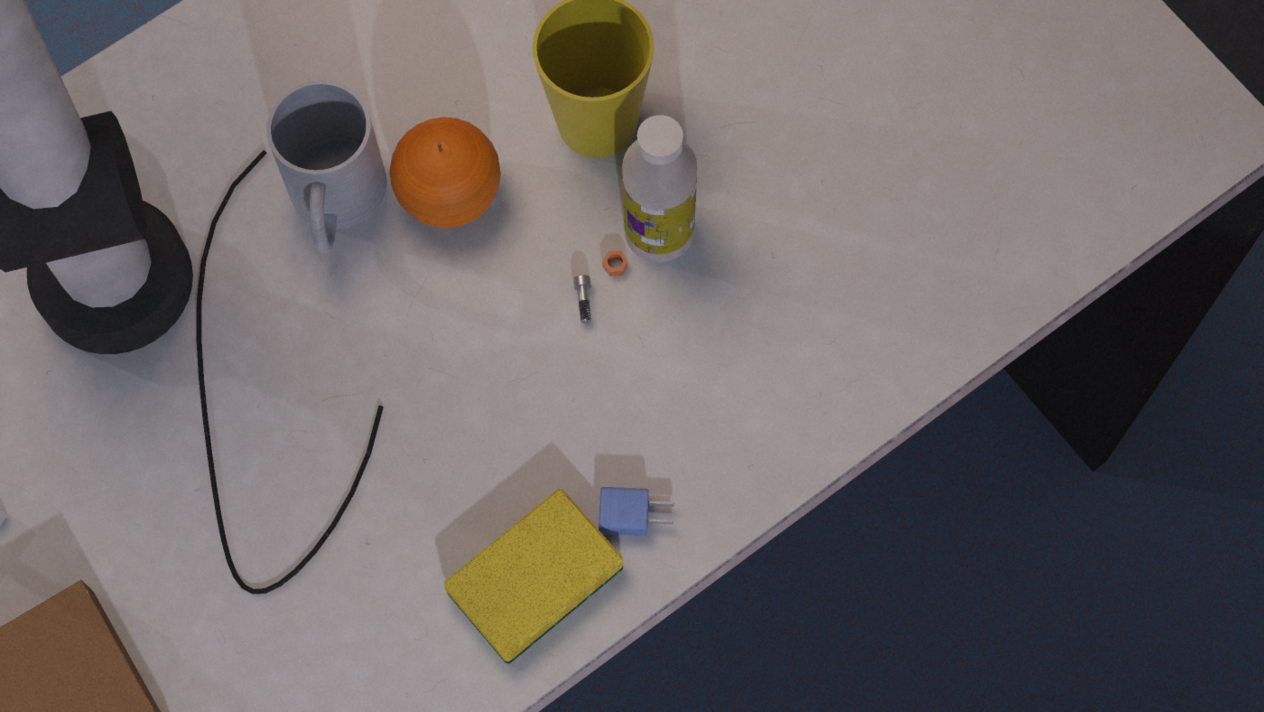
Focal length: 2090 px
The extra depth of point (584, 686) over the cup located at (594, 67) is 0.67 metres.
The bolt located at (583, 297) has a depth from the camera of 1.49 metres.
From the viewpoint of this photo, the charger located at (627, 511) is 1.42 metres away.
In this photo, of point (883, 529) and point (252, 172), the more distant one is point (883, 529).
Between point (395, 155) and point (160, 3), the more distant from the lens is point (160, 3).
